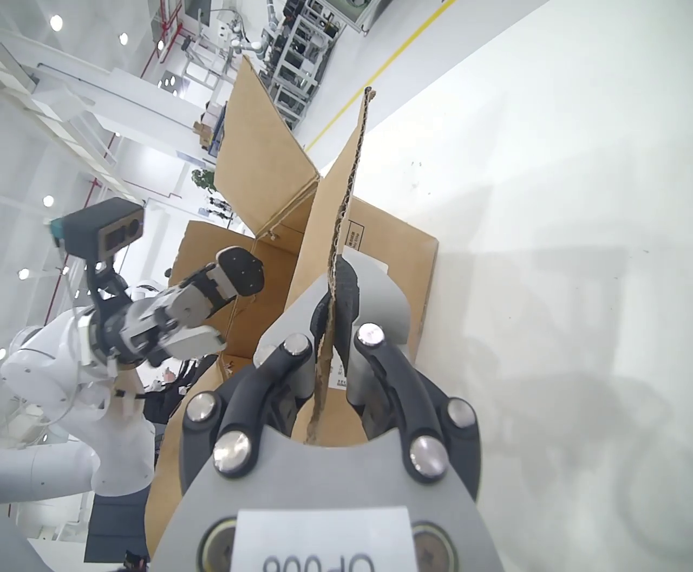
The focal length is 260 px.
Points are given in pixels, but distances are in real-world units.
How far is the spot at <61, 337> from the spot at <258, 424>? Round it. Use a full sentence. The distance from the spot at <61, 337> to the spot at <258, 424> is 32 centimeters.
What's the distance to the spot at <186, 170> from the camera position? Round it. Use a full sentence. The spot at <186, 170> appears at a camera distance of 676 centimeters.
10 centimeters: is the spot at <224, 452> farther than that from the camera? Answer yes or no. No
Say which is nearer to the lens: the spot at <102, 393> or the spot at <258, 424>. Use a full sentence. Between the spot at <102, 393> and the spot at <258, 424>, the lens is nearest to the spot at <258, 424>.
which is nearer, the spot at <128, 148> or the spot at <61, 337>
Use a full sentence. Looking at the spot at <128, 148> and the spot at <61, 337>, the camera sits closer to the spot at <61, 337>.
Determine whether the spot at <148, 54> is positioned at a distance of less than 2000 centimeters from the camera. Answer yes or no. Yes
